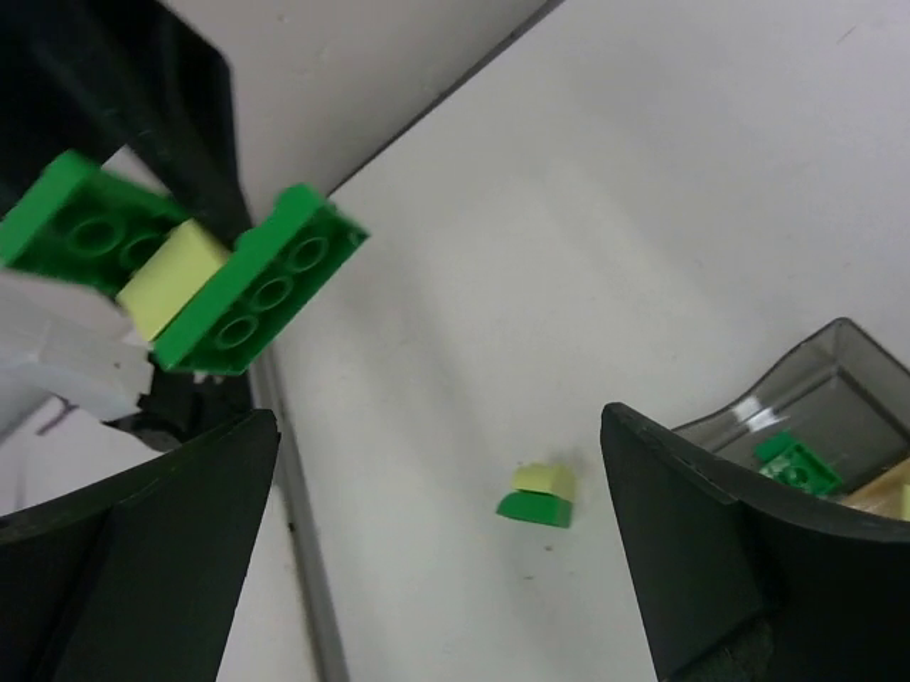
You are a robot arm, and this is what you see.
- Which side of the image centre is crowded by the green brick @ (x=282, y=262), right or left?
- left
- If the green brick @ (x=282, y=262) gets towed away from the middle of the image, which side goes first, right or left?
- left
